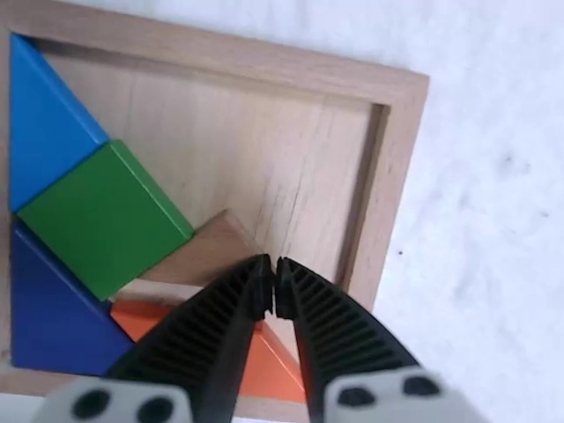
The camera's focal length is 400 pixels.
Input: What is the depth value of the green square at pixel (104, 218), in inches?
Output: ~4.4 in
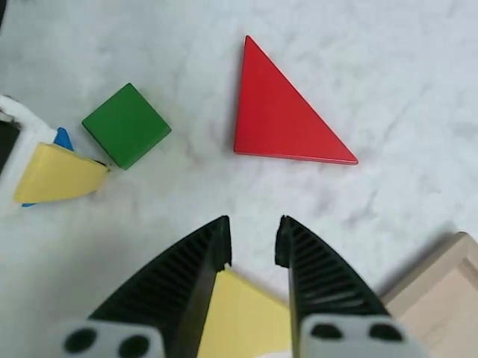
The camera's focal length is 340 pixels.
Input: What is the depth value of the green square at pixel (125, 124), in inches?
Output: ~7.4 in
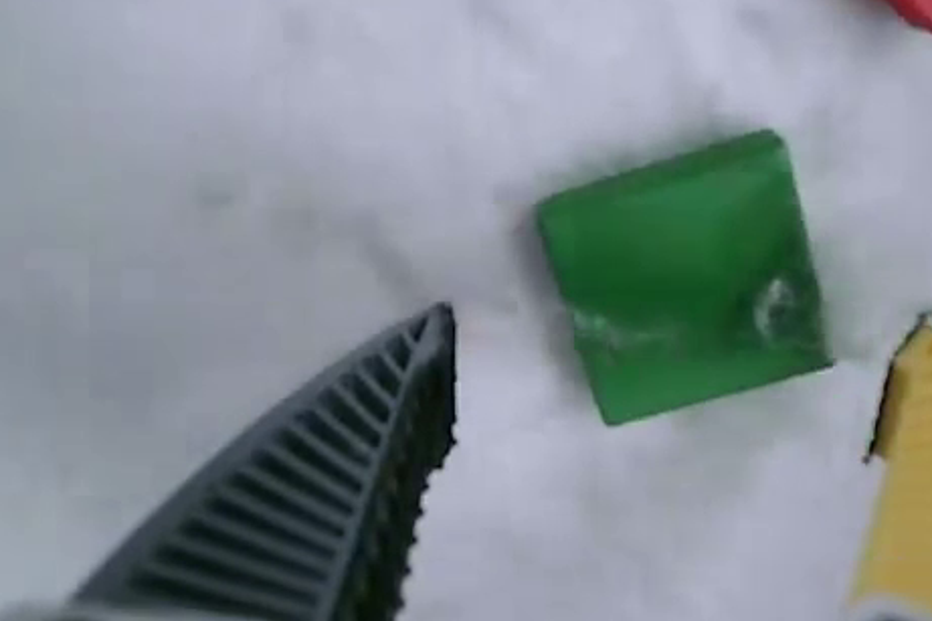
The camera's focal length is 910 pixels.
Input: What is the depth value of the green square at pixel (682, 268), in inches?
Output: ~5.2 in
